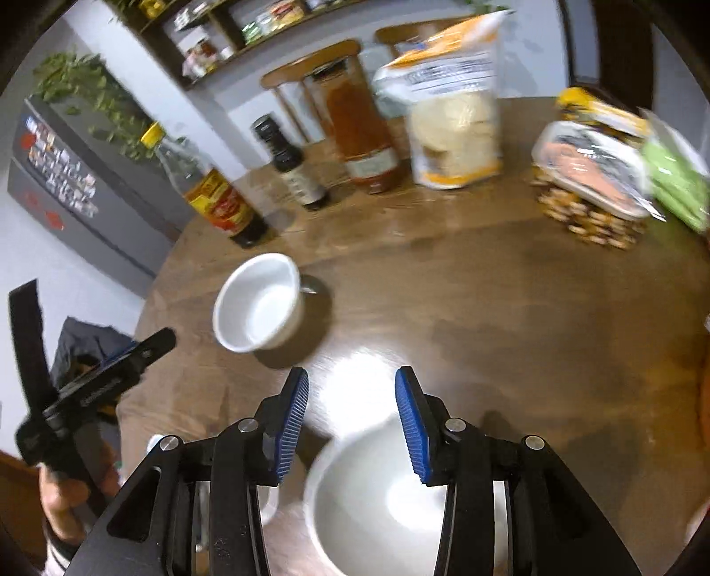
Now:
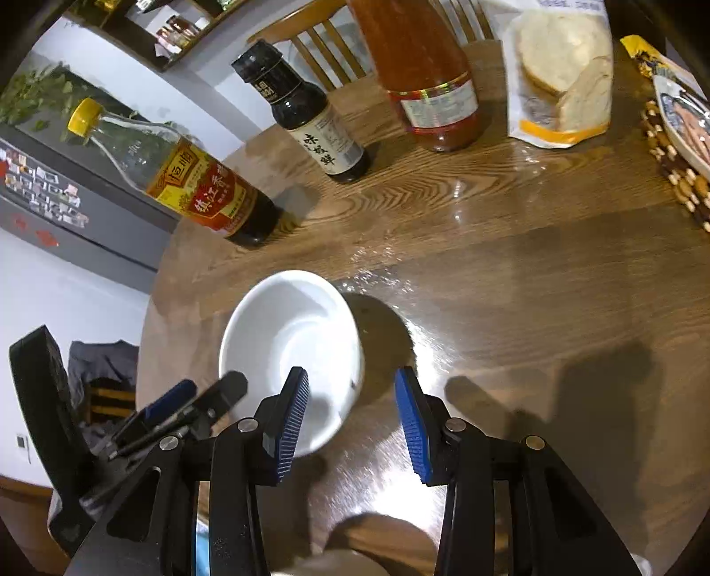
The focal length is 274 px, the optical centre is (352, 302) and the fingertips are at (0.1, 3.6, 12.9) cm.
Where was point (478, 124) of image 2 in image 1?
[397, 174]
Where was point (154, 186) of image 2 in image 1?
[191, 194]
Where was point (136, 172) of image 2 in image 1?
[181, 182]
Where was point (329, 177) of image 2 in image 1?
[302, 206]
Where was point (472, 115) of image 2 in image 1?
[392, 170]
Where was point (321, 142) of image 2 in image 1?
[298, 182]
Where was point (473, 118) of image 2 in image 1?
[393, 171]
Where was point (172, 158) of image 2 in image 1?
[207, 178]
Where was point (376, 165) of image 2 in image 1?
[332, 200]
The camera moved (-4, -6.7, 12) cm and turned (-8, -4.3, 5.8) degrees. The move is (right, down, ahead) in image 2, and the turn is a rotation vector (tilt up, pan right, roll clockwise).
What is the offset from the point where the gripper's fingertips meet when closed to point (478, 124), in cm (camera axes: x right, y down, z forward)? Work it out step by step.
Same point in image 1: (397, 174)
Lens distortion: too large to triangulate
Estimated depth ≈ 17.1 cm
Right of the camera ≈ 10.2 cm
Down from the camera ≈ -14.6 cm
Offset = (right, down, depth) − fingertips = (10.2, -14.6, 17.1) − (0.1, 3.6, 12.9) = (10.1, -18.2, 4.2) cm
Between the fingers? no
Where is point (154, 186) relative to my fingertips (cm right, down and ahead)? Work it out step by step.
Same point in image 1: (191, 194)
Lens distortion: large, but it has little effect on this depth
Without the rotation = (191, 194) rotated by (8, 4.3, -5.8) degrees = (197, 170)
Disparity in x = 197 − 154 = 43 px
Pixels from centre = 197 − 352 = -155 px
Depth = (focal length × move right − pixels from centre × move ahead) ÷ disparity = (274 × (-4) − (-155) × 12) ÷ 43 = (-1096 − (-1860)) ÷ 43 = 764 ÷ 43 = 17.8 cm
Right of the camera ≈ -17.4 cm
Down from the camera ≈ -10.3 cm
Offset = (right, down, depth) − fingertips = (-17.4, -10.3, 17.8) − (0.1, 3.6, 12.9) = (-17.5, -13.9, 4.9) cm
Between the fingers? no
